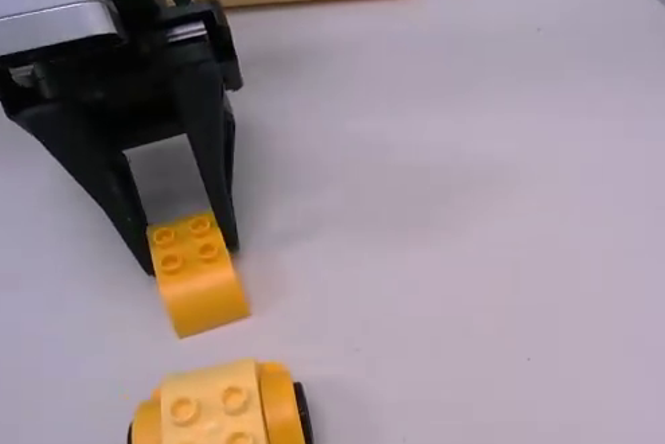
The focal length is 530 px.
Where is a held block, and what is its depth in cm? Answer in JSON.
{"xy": [196, 276], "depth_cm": 22.8}
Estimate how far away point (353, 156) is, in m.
0.311
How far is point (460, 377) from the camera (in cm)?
23.3
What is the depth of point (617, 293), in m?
0.266
